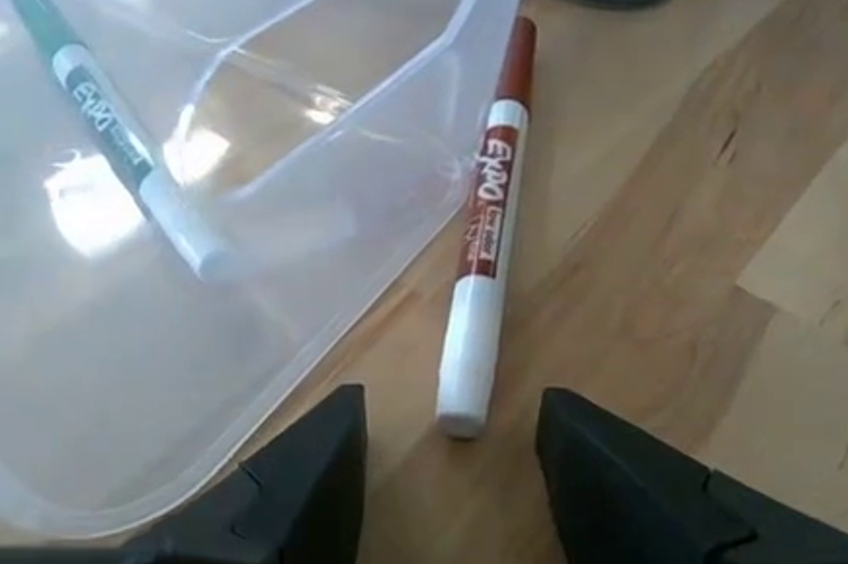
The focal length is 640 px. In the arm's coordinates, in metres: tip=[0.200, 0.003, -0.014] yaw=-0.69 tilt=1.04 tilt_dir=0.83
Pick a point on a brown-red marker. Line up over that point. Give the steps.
Brown-red marker: pixel (483, 219)
Going straight down, the gripper lands at: (465, 422)
Error right in the image ≈ 0.005 m
Error up in the image ≈ 0.043 m
Image right, in the arm's axes = (cos(yaw), sin(yaw)) = (cos(-0.69), sin(-0.69)) = (0.771, -0.637)
Image up, in the arm's axes = (-sin(yaw), cos(yaw)) = (0.637, 0.771)
Move = error right × image right + error up × image up = 0.005 × (0.771, -0.637) + 0.043 × (0.637, 0.771) = (0.031, 0.030) m
New position = tip + move = (0.200, 0.003) + (0.031, 0.030) = (0.231, 0.033) m
Distance to move = √(0.031² + 0.030²) = 0.043 m
Lined up to begin with (within 0.02 m)? 0.043 ≥ 0.02, so no
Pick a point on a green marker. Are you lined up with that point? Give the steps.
Green marker: pixel (112, 131)
Going straight down, the gripper lands at: (465, 422)
Error right in the image ≈ -0.078 m
Error up in the image ≈ 0.066 m
Image right, in the arm's axes = (cos(yaw), sin(yaw)) = (cos(-0.69), sin(-0.69)) = (0.771, -0.637)
Image up, in the arm's axes = (-sin(yaw), cos(yaw)) = (0.637, 0.771)
Move = error right × image right + error up × image up = -0.078 × (0.771, -0.637) + 0.066 × (0.637, 0.771) = (-0.018, 0.101) m
New position = tip + move = (0.200, 0.003) + (-0.018, 0.101) = (0.182, 0.104) m
Distance to move = √((-0.018)² + 0.101²) = 0.103 m
Lined up (within 0.02 m)? 0.103 ≥ 0.02, so no
